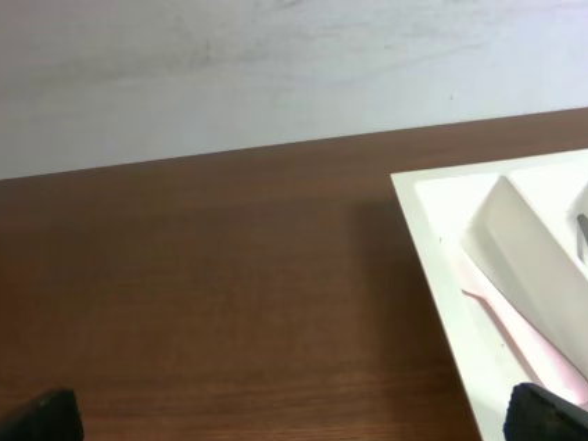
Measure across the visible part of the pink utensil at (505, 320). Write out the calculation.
Real span ~ 13.0 cm
Endpoints: (457, 270), (584, 403)
Span in pixels = sqrt((584 - 457)**2 + (403 - 270)**2) = 184 px
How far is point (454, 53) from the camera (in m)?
0.544
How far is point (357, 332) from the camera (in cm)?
32.4
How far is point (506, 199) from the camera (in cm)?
36.9
